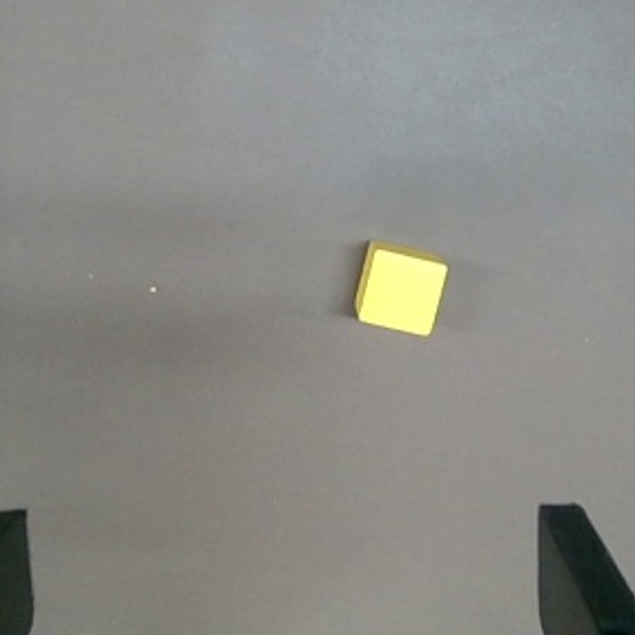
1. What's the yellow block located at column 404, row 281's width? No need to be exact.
5 centimeters
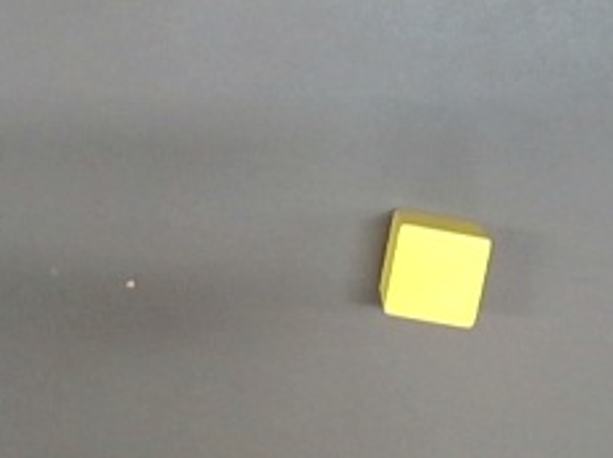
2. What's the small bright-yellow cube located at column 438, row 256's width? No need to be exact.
5 centimeters
